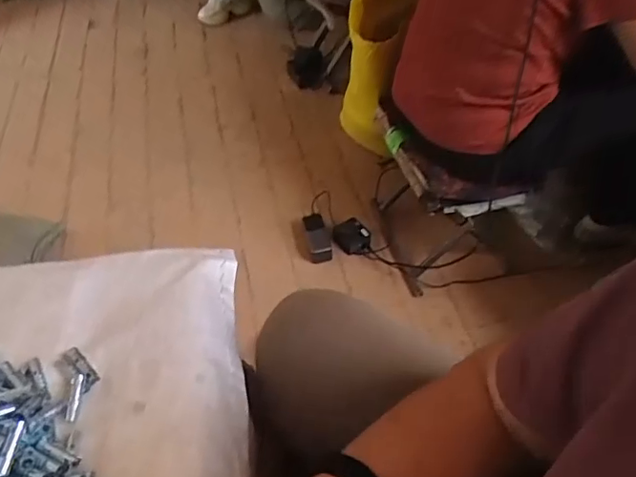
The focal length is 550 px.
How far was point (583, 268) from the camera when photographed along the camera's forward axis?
1.29 metres

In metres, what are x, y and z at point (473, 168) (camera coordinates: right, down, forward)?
(0.308, -0.139, 1.086)

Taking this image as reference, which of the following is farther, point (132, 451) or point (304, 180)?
point (304, 180)

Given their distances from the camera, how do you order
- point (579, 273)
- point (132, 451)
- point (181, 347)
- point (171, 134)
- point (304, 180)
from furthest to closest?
point (171, 134) > point (304, 180) > point (579, 273) > point (181, 347) > point (132, 451)

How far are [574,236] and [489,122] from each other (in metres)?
0.47

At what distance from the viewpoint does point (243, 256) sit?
4.650 ft

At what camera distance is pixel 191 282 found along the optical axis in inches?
23.80

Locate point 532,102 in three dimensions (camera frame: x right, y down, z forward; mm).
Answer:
(398, -252, 1015)

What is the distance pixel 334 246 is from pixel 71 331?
0.90 metres

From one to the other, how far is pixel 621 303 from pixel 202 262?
1.467 ft

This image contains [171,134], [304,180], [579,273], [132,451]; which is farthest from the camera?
[171,134]

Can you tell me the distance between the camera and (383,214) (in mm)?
1445

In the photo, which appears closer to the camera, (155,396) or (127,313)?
(155,396)

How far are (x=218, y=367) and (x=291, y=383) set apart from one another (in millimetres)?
112

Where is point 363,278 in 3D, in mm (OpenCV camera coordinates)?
(113, 99, 1362)

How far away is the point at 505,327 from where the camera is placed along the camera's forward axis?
4.119 feet

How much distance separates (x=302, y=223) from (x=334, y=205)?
99 millimetres

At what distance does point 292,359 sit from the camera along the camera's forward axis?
628 mm

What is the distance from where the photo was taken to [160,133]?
1.69 metres

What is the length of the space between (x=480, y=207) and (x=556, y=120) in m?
0.22

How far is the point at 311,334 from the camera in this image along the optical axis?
2.055ft

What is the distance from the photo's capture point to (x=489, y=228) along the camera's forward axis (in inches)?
52.63

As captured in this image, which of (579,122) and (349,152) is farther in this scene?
(349,152)
